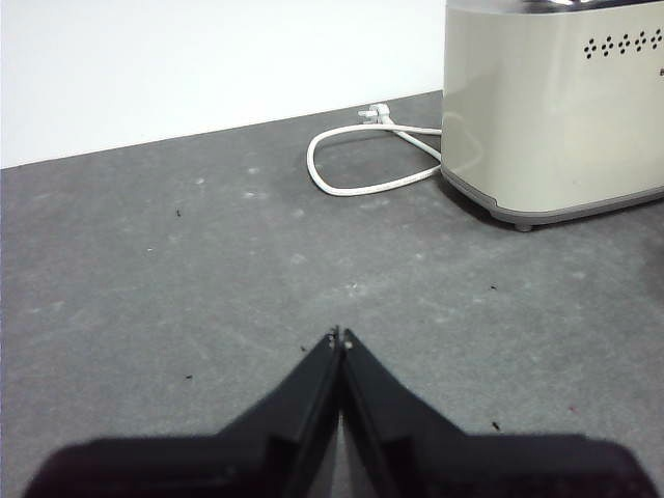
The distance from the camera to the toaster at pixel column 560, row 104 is 338 millimeters.
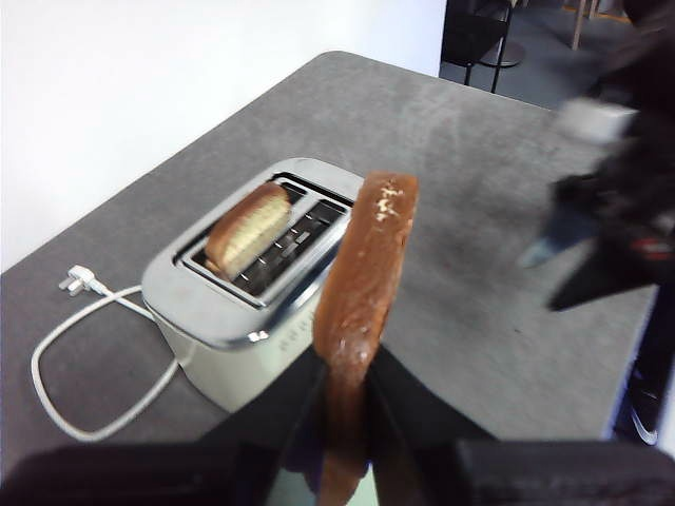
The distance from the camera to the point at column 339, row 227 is 478 millimeters.
